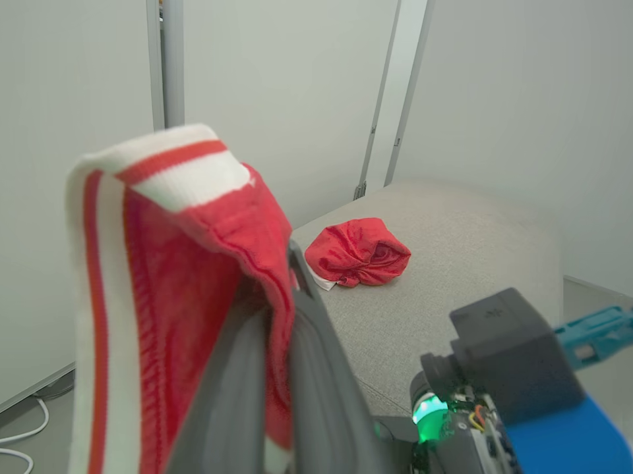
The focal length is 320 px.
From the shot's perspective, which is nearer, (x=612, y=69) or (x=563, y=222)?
(x=612, y=69)

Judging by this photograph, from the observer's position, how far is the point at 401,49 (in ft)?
4.259

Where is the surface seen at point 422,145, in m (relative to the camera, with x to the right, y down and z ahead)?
(0.453, -0.395, 1.423)

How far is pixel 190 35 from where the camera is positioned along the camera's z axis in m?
0.615

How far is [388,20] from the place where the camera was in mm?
1237

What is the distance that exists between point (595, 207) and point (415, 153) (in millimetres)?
672

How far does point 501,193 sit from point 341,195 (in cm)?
64.1

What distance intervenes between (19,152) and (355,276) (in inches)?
22.36

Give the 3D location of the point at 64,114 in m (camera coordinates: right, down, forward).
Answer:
(-0.414, -0.203, 0.478)

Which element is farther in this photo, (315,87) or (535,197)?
(535,197)

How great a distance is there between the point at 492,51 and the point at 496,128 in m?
0.277

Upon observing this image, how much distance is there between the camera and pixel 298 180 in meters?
1.136

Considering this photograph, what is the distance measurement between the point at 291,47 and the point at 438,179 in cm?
88.0

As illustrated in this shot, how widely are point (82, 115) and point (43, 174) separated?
12.0 cm

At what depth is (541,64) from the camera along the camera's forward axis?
45.15 inches

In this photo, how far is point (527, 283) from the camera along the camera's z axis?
645 millimetres

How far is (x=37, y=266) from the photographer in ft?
1.706

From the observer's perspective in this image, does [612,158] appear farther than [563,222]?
No

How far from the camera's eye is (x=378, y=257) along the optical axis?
538 millimetres

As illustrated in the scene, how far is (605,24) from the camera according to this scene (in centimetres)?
103.3

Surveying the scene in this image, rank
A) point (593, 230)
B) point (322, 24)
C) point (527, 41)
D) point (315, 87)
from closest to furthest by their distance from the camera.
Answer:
point (322, 24) → point (315, 87) → point (527, 41) → point (593, 230)

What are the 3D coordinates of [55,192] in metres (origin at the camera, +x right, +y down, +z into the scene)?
(-0.449, -0.076, 0.504)

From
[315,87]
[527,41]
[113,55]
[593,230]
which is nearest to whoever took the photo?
[113,55]
